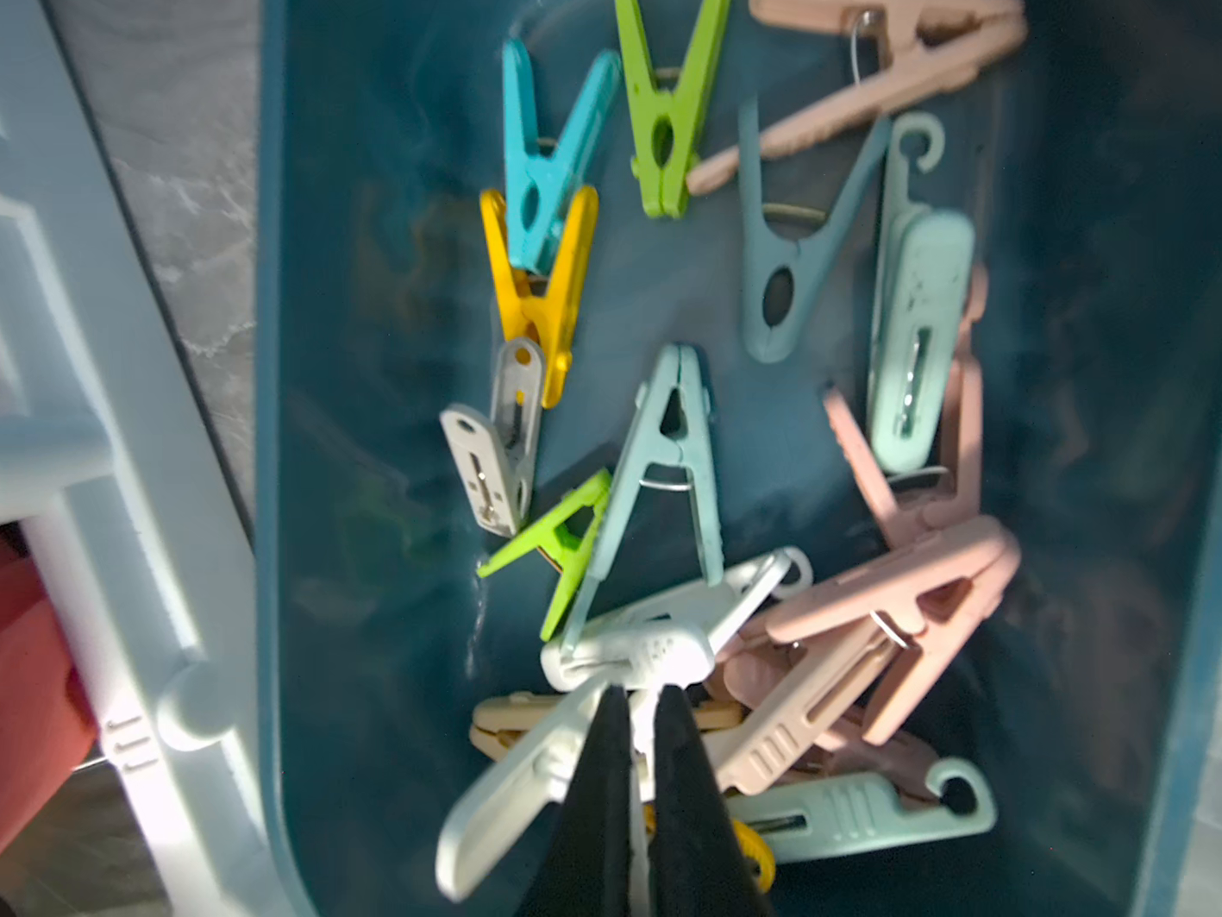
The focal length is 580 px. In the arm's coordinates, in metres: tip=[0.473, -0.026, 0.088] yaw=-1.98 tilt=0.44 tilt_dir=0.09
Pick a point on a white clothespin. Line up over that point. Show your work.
White clothespin: at (512, 788)
Going straight down, the gripper lands at: (693, 582)
Offset right in the image ≈ -0.033 m
Offset up in the image ≈ -0.030 m
Image right, in the arm's axes = (cos(yaw), sin(yaw)) = (cos(-1.98), sin(-1.98)) = (-0.398, -0.917)
Image up, in the arm's axes = (-sin(yaw), cos(yaw)) = (0.917, -0.398)
Move = offset right × image right + offset up × image up = -0.033 × (-0.398, -0.917) + (-0.030) × (0.917, -0.398) = (-0.014, 0.042) m
New position = tip + move = (0.473, -0.026) + (-0.014, 0.042) = (0.459, 0.016) m
Length of the move = √((-0.014)² + 0.042²) = 0.044 m
Lined up before moving (within 0.02 m)? 0.044 ≥ 0.02, so no
